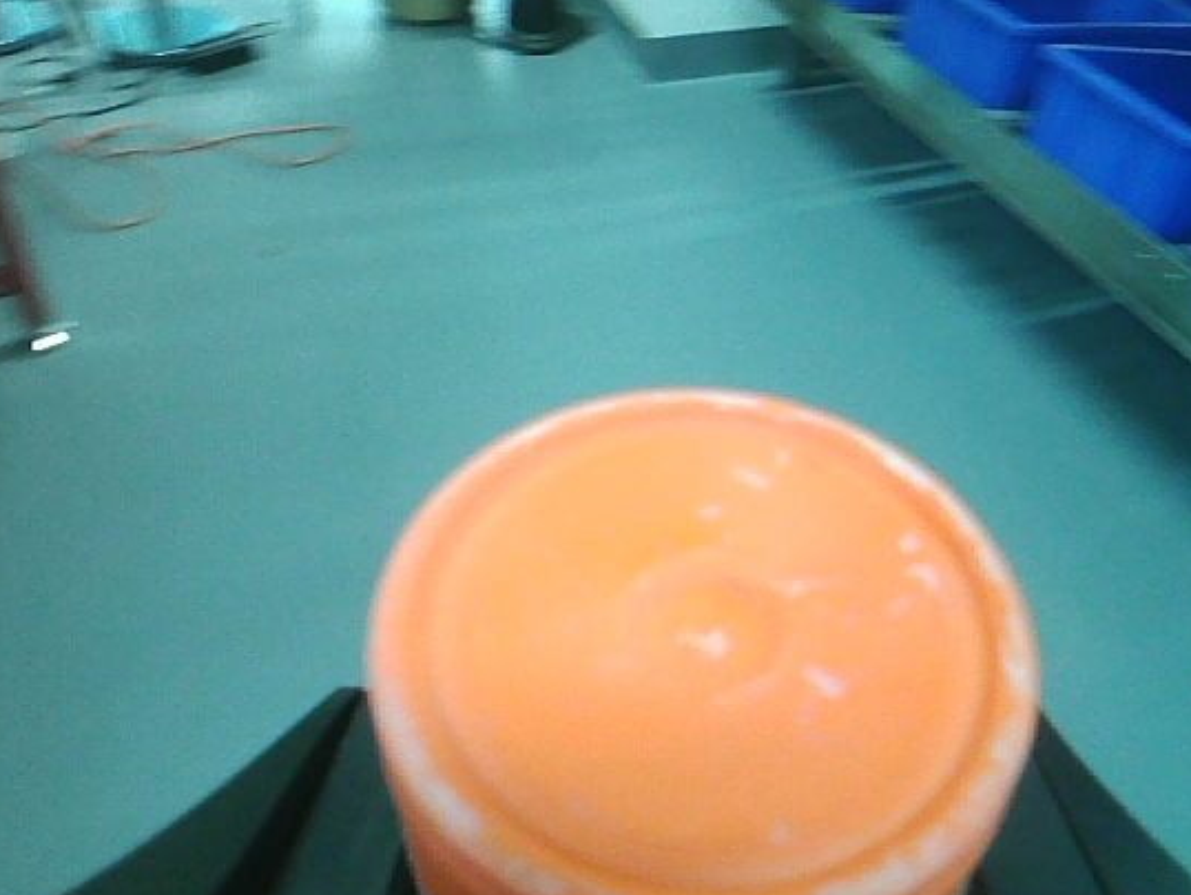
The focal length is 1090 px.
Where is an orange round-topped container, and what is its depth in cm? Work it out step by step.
Position in the image: (705, 667)
Opposite edges: (373, 706), (1037, 706)
Apparent size = 1037 - 373 = 664 px
Physical size: about 5.4 cm
Distance = focal length * physical size / apparent size = 1090 * 5.4 / 664 = 8.9 cm
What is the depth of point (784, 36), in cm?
270.5
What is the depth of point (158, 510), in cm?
154.4
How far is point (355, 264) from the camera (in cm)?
204.4
